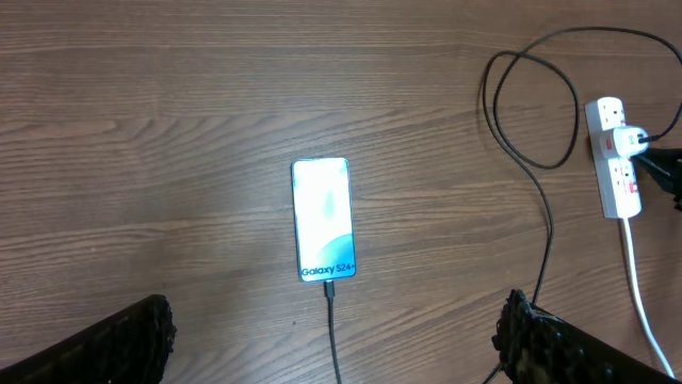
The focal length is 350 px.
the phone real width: 0.073 meters
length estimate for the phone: 0.158 meters
